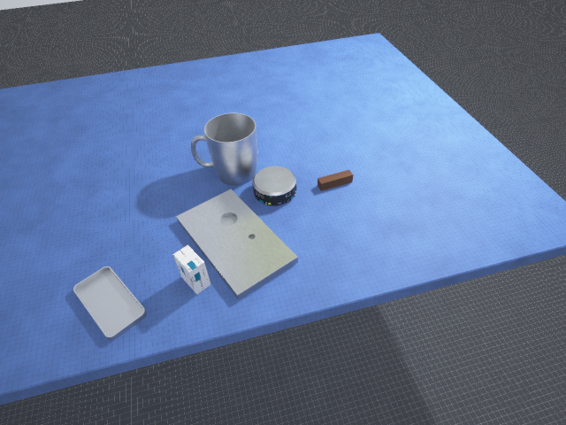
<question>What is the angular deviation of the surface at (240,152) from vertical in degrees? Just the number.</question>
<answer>1</answer>
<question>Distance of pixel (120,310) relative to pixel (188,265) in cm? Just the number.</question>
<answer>13</answer>
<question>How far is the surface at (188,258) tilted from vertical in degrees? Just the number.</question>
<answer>90</answer>
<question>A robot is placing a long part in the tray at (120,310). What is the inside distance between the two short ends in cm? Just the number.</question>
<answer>12</answer>
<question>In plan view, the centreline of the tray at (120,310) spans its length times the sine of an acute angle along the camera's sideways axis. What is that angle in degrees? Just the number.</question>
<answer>43</answer>
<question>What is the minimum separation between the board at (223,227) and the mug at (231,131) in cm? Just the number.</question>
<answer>2</answer>
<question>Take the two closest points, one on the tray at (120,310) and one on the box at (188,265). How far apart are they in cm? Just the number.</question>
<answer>7</answer>
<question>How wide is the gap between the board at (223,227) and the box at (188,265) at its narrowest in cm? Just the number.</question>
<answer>2</answer>
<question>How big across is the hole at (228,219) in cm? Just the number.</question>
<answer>3</answer>
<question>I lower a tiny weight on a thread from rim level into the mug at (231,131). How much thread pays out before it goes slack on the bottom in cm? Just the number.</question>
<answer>11</answer>
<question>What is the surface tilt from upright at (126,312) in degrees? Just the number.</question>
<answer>90</answer>
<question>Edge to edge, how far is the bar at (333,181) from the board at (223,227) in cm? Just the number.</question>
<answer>14</answer>
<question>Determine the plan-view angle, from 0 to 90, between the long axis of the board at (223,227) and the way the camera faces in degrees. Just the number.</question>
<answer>35</answer>
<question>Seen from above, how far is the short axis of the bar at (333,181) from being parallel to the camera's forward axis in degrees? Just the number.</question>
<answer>20</answer>
